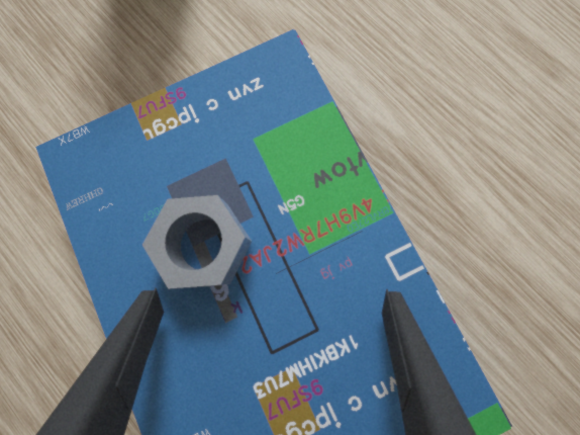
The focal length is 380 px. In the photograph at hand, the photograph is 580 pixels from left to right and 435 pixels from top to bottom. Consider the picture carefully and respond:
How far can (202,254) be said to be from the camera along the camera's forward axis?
0.154 m

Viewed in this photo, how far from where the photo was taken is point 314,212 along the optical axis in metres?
0.154

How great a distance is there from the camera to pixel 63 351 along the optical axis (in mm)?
180

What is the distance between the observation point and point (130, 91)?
0.199 m

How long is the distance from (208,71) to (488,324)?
0.552 ft

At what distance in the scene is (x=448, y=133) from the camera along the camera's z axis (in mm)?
187

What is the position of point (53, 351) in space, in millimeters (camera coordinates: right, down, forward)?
(-109, 61, 181)

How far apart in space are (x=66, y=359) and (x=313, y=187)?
0.138 metres

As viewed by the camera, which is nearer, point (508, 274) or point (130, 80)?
point (508, 274)

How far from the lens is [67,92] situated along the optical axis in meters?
0.201

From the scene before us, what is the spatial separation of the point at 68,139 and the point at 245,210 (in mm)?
83

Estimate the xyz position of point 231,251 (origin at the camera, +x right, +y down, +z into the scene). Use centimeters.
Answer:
(-2.0, 1.2, 13.6)

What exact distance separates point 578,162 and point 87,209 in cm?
22.6

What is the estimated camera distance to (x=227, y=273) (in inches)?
5.41

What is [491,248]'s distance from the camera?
0.177m
